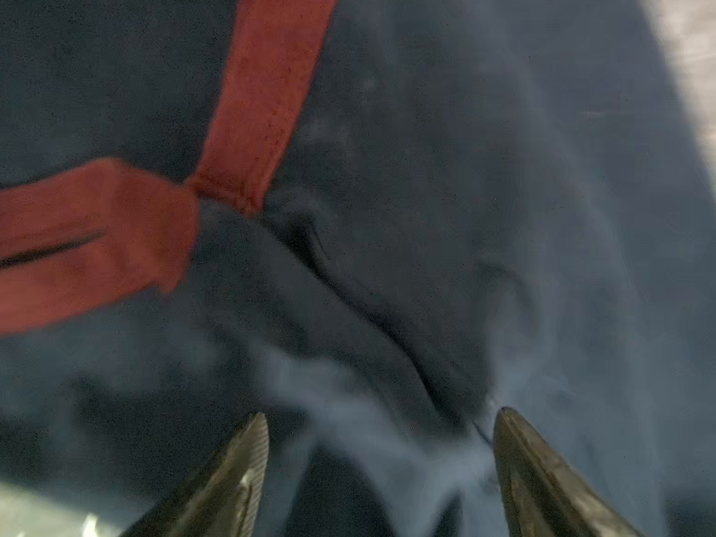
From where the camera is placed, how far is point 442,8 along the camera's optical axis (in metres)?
0.089

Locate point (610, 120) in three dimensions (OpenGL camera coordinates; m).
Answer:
(0.092, 0.050, -0.104)

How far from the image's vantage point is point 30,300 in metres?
0.096

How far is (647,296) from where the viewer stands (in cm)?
12.2

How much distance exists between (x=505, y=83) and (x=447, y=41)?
23mm

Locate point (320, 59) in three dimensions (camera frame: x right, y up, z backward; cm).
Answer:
(-1.1, 5.7, -9.1)

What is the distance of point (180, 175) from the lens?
94mm

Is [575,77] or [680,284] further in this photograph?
[680,284]

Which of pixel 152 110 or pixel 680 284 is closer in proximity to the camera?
pixel 152 110

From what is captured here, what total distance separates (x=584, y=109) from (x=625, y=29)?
1.12 inches

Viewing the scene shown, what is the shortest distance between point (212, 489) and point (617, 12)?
17.5 centimetres

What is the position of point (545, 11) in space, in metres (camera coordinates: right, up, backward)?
(0.060, 0.077, -0.092)

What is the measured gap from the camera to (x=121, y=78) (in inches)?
3.37

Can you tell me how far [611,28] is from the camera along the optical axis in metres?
0.097

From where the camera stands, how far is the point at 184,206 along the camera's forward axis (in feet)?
0.316

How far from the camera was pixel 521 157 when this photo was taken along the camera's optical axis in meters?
0.100

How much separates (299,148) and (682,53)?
144mm

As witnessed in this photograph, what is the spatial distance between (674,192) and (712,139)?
0.084 ft

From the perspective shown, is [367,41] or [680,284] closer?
[367,41]

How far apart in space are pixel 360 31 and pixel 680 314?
0.166 m

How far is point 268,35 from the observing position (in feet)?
0.289
